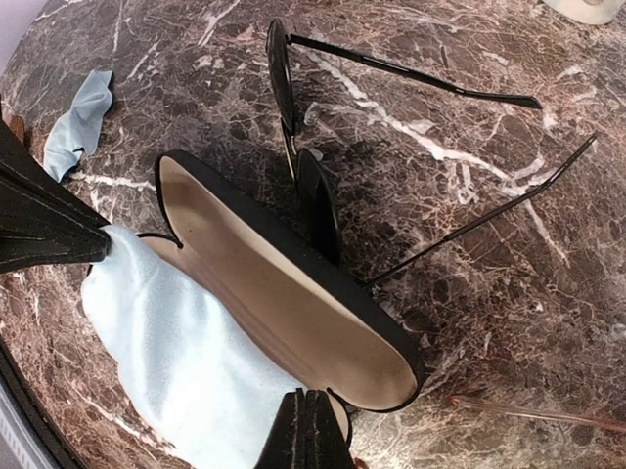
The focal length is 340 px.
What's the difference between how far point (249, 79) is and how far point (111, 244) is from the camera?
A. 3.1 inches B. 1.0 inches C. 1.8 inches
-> A.
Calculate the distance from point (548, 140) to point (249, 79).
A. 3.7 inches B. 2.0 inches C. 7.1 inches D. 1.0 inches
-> C.
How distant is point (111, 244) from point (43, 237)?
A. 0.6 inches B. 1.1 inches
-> B.
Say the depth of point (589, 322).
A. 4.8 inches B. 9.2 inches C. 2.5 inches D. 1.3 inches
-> A.
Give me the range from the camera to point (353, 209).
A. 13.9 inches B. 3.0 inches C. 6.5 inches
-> C.
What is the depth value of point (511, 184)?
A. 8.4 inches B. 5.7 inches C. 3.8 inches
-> B.
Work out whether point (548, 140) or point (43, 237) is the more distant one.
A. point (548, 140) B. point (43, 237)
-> A.
